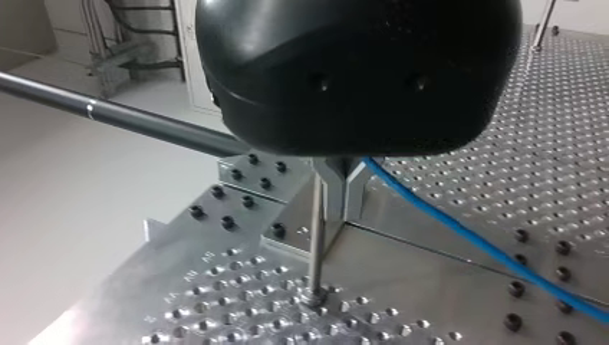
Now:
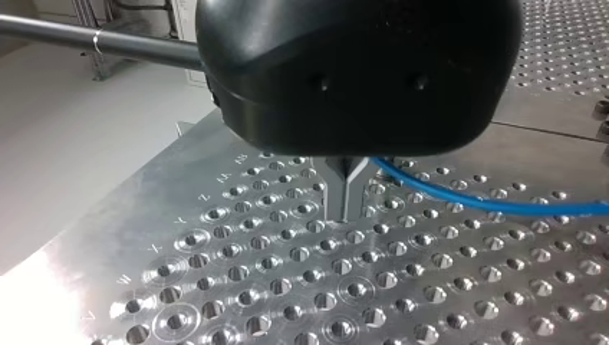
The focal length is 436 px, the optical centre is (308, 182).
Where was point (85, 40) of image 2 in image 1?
[79, 107]
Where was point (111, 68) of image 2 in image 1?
[117, 87]
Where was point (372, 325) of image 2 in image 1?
out of view
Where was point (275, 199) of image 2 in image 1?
[210, 323]
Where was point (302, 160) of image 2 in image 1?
[242, 280]
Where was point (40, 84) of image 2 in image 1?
hidden
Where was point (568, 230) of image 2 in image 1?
out of view
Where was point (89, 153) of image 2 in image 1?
[88, 173]
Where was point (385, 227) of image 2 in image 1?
out of view
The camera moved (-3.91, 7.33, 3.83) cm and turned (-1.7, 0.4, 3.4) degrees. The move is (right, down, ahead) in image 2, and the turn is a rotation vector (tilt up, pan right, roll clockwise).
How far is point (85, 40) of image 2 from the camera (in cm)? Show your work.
Match in image 1: (79, 107)
Lens distortion: small
With the camera's turn undone = (79, 107) rotated by (1.7, -0.4, -3.4) degrees = (69, 107)
Disparity in y = 107 - 40 = 67 px
Pixels from centre = 107 - 182 = -75 px
Depth = (focal length * move down - pixels from centre * move ahead) / disparity = (436 * 7.33 - (-75) * 3.83) / 67 = (3195.88 - (-287.25)) / 67 = 3483.13 / 67 = 52.0 cm
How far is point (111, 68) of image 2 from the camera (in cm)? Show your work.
Match in image 1: (117, 87)
Lens distortion: small
With the camera's turn undone = (117, 87) rotated by (1.7, -0.4, -3.4) degrees = (106, 85)
Disparity in y = 85 - 68 = 17 px
Pixels from centre = 85 - 182 = -97 px
Depth = (focal length * move down - pixels from centre * move ahead) / disparity = (436 * 7.33 - (-97) * 3.83) / 17 = (3195.88 - (-371.51)) / 17 = 3567.39 / 17 = 209.8 cm
